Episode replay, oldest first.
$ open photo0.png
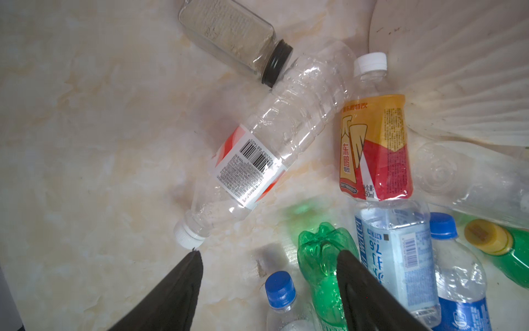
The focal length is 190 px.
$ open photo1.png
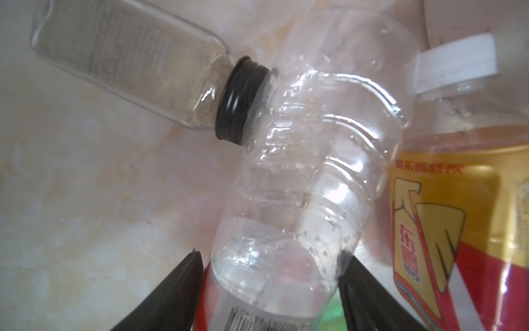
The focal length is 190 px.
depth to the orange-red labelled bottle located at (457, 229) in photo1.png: 77 mm
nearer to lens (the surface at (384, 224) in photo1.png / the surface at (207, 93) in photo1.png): The surface at (207, 93) in photo1.png
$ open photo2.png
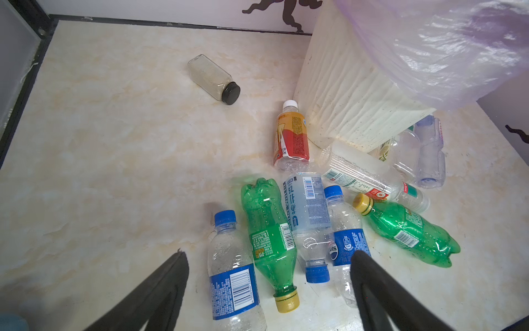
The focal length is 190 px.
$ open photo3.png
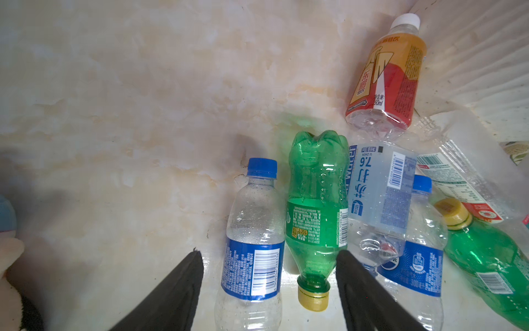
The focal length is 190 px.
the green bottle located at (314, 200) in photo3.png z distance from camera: 163 mm
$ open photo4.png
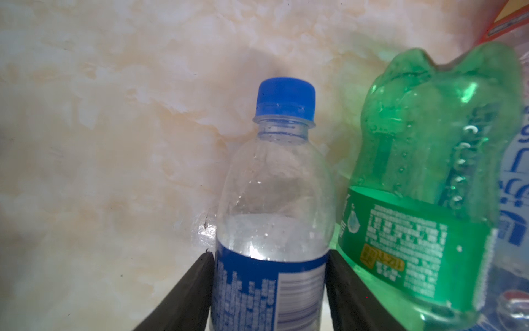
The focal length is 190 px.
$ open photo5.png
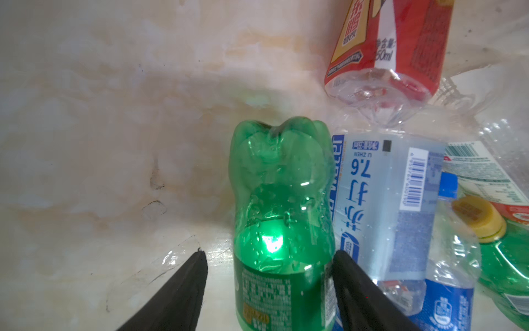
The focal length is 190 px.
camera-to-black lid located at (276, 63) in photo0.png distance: 176 mm
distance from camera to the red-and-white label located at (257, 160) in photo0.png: 152 mm
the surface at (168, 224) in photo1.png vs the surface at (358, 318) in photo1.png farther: The surface at (168, 224) in photo1.png
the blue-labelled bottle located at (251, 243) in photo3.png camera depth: 153 mm
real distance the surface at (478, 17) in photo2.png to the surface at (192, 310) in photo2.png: 401 mm
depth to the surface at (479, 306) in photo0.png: 177 mm
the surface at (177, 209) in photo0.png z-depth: 212 mm
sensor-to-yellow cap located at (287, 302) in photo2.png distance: 225 mm
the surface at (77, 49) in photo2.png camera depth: 371 mm
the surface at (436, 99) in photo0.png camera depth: 160 mm
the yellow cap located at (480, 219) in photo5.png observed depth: 140 mm
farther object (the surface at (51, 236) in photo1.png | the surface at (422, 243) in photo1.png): The surface at (51, 236) in photo1.png
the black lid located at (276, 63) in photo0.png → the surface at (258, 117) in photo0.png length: 57 mm
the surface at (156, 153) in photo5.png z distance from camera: 119 mm
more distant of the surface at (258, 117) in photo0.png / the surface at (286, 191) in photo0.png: The surface at (286, 191) in photo0.png
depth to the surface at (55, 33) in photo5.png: 103 mm
